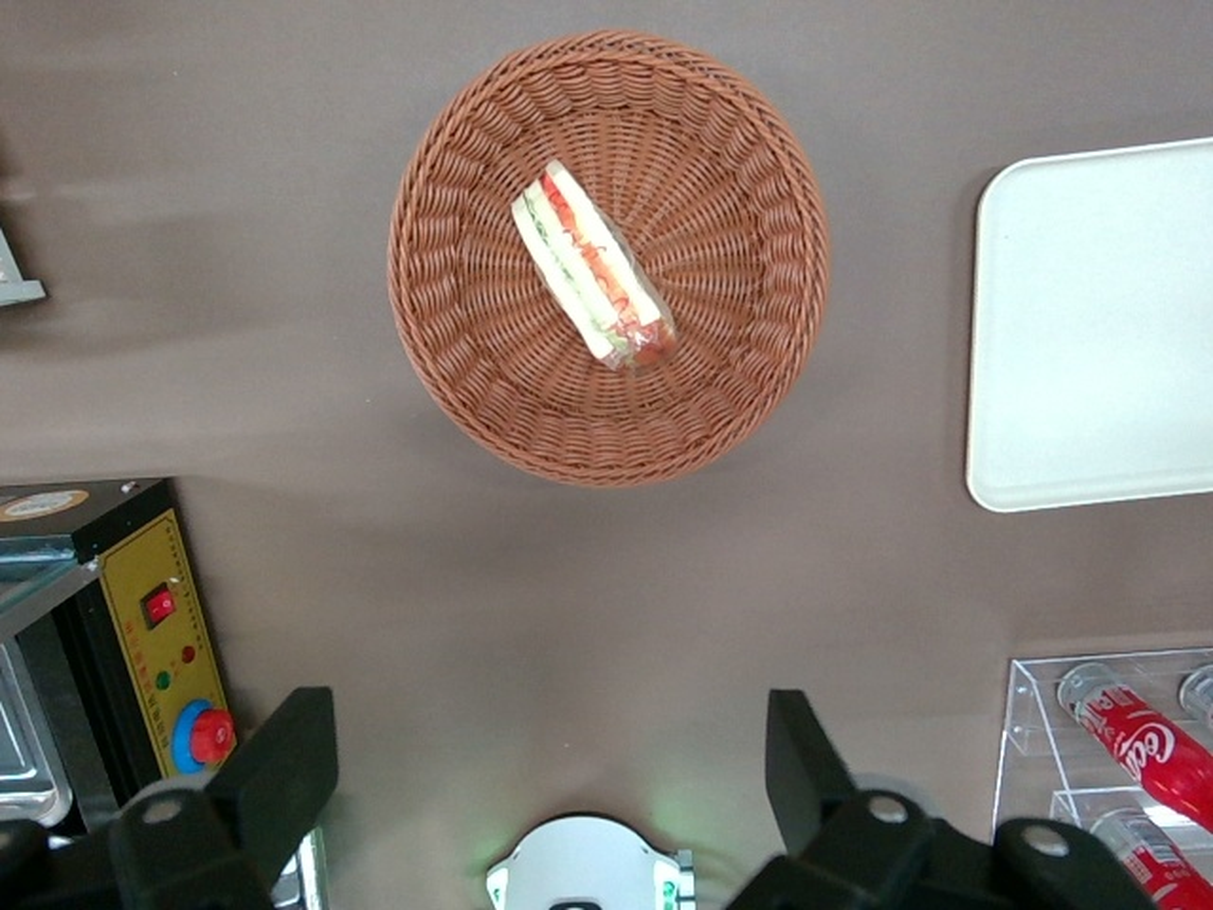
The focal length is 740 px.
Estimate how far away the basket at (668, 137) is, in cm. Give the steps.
True span ≈ 29.3 cm
Edge pixels: (451, 417), (767, 100)
Apparent span = sqrt((767 - 451)^2 + (417 - 100)^2) = 448 px
Distance = focal length * true span / apparent span = 740 * 29.3 / 448 = 48.4 cm
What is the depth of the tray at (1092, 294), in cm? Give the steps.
True span ≈ 26.6 cm
Edge pixels: (1089, 154), (1089, 501)
Apparent span = 501 - 154 = 347 px
Distance = focal length * true span / apparent span = 740 * 26.6 / 347 = 56.7 cm
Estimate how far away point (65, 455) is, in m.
0.589
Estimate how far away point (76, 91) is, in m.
0.506
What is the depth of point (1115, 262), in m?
0.537
